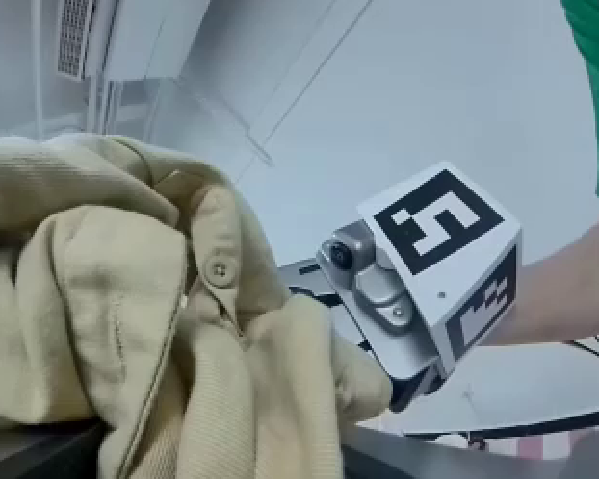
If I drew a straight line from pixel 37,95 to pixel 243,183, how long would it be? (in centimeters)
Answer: About 142 centimeters.
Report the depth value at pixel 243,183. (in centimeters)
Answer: Pixel 243,183 sits about 201 centimeters away.
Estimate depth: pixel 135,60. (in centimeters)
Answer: Approximately 137 centimeters.
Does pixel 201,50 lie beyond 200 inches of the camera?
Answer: nope
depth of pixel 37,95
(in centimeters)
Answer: The camera is 111 centimeters from pixel 37,95.
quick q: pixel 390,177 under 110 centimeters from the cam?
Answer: nope
